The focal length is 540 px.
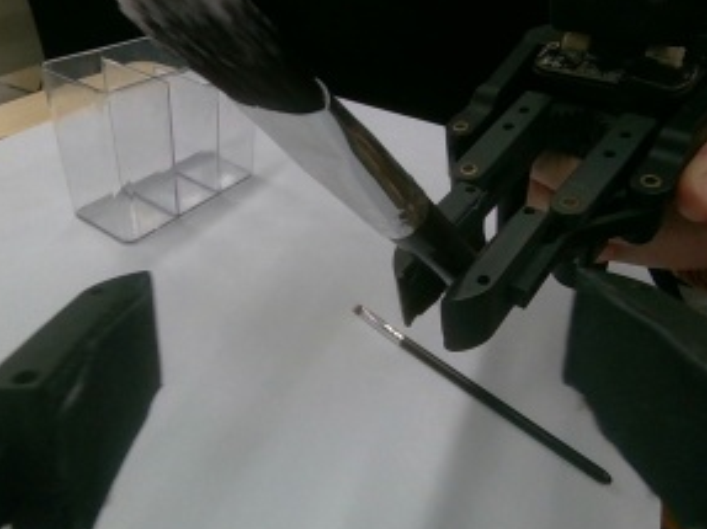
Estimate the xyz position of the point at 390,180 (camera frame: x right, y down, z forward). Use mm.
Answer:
(6, -14, 92)

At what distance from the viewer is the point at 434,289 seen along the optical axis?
6.04 inches

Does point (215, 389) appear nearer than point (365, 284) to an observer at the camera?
Yes

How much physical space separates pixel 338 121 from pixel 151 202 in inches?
11.24

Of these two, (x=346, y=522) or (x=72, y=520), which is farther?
(x=346, y=522)

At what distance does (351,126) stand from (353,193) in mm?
17

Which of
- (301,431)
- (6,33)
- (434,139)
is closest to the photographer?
(301,431)

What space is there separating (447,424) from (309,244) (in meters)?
0.15

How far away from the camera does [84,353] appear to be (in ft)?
0.21

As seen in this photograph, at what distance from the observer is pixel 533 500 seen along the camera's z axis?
234mm

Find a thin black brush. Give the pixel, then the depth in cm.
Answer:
(479, 389), 27.3 cm

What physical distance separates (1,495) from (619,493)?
0.838ft

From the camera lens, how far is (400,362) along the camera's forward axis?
0.28 metres

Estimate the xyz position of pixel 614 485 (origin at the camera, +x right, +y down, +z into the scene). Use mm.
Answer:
(116, 99, 247)

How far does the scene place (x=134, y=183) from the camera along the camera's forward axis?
309 millimetres

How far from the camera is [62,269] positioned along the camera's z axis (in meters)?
0.30

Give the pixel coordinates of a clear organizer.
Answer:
[149, 143]

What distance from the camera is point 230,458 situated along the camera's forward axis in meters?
0.23

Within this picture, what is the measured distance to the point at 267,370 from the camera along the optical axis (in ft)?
0.88
